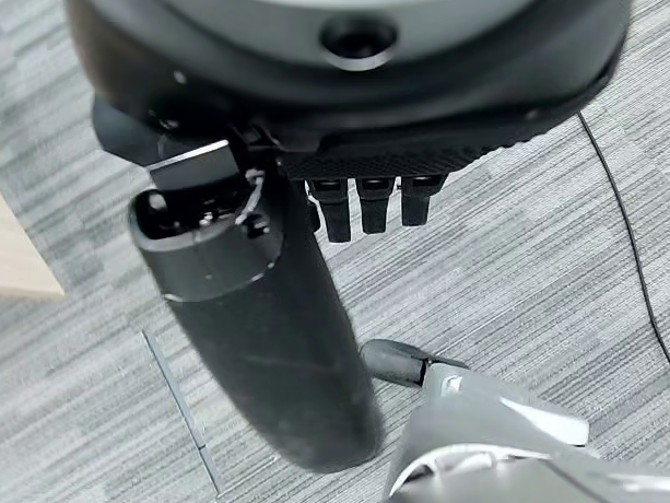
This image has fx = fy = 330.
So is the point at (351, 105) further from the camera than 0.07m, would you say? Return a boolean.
false
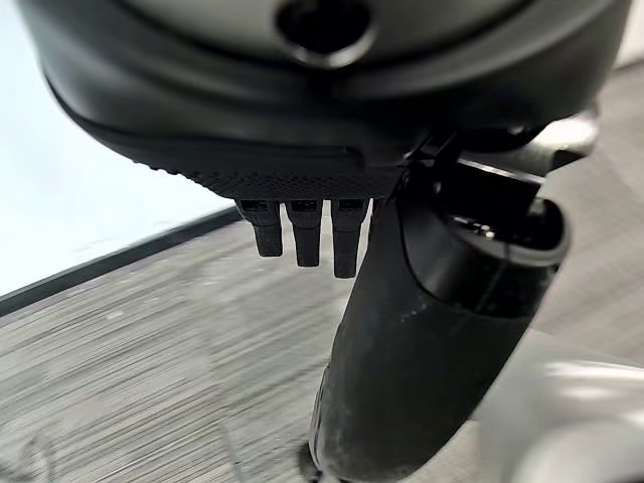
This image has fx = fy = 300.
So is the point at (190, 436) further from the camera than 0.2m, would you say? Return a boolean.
true
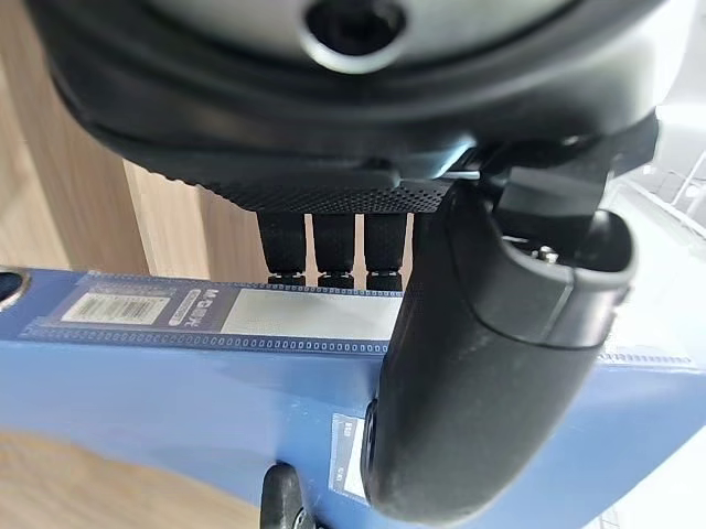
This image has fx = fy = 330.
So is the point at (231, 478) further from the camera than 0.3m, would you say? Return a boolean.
false
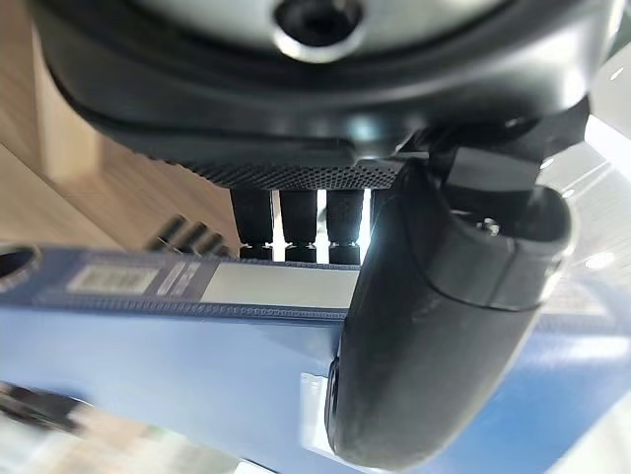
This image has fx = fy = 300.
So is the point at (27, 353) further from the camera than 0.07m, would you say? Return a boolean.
true
